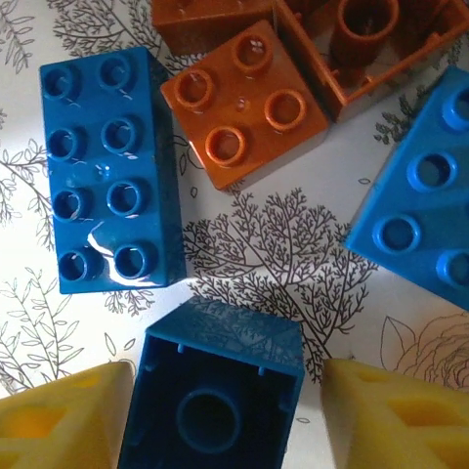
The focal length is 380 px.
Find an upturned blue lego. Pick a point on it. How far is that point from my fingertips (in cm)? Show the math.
Where the fingertips would meet: pixel (228, 379), depth: about 9.3 cm
Upturned blue lego: pixel (221, 376), depth: about 7.9 cm
Ahead = object depth - fingertip depth = 7.9 - 9.3 = -1.4 cm
Right of the fingertips: about -0.2 cm
Down from the fingertips: about -0.6 cm
Total distance = sqrt(ahead^2 + right^2 + down^2) = sqrt((-1.4)^2 + (-0.2)^2 + (-0.6)^2) = 1.5 cm
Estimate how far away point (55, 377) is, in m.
0.12
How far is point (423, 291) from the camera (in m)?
0.10
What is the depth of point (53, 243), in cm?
12.5
